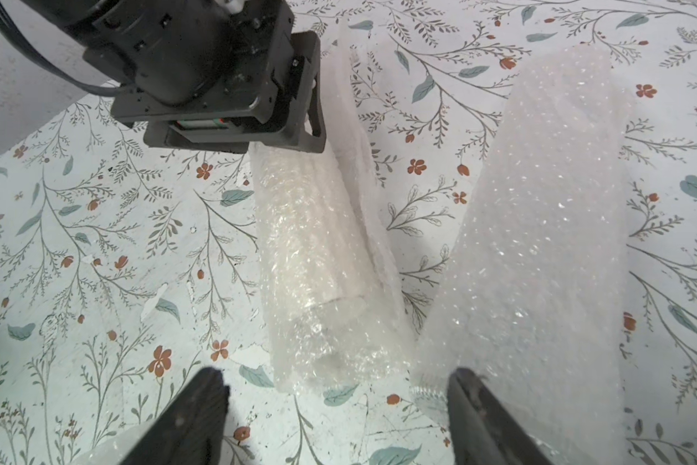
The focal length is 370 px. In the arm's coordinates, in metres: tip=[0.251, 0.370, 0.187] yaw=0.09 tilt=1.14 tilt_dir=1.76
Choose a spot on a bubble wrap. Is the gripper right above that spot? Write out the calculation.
Bubble wrap: pixel (522, 318)
Where the gripper would land: (394, 451)
Error right in the picture: about 0.071 m
Error up in the picture: about 0.043 m
Picture right, in the arm's axes = (cos(yaw), sin(yaw)) = (cos(0.09), sin(0.09)) = (0.996, 0.090)
Picture up, in the arm's axes = (-sin(yaw), cos(yaw)) = (-0.090, 0.996)
Move = error right * picture right + error up * picture up = 0.071 * (0.996, 0.090) + 0.043 * (-0.090, 0.996) = (0.067, 0.049) m
Target = tip + move = (0.251, 0.370) + (0.067, 0.049) = (0.318, 0.419) m
Length of the move = sqrt(0.067^2 + 0.049^2) = 0.083 m
Lined up (within 0.02 m)? 0.083 >= 0.02, so no
